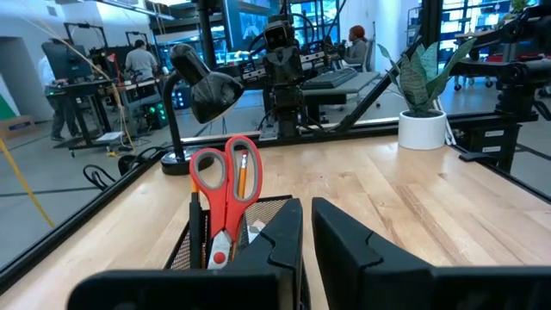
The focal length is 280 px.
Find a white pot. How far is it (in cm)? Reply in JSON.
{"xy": [422, 130], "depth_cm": 60.9}
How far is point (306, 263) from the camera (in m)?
0.343
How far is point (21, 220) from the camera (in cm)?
231.9
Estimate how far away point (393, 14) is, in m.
4.219
